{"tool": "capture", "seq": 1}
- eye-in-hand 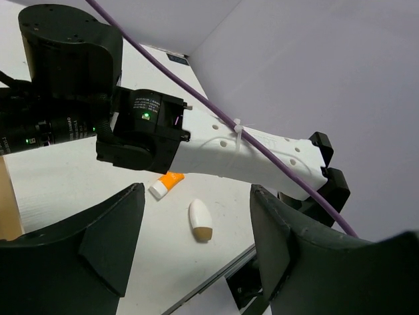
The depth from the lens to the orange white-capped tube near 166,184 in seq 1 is 22.8 in.
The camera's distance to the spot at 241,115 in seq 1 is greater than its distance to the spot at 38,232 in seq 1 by 34.4 in.
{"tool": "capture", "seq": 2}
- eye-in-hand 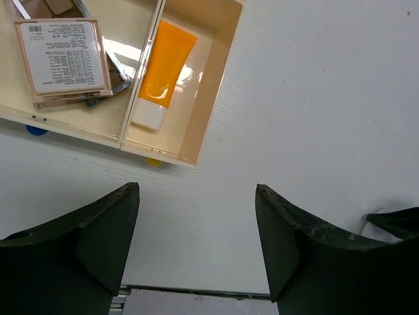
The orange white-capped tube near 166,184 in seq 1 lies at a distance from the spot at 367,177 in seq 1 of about 22.3 in.
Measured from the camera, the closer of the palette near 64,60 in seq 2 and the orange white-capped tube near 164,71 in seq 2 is the palette.
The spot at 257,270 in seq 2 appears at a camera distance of 15.0 in.
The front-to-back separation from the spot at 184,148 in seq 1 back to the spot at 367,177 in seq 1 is 18.8 in.
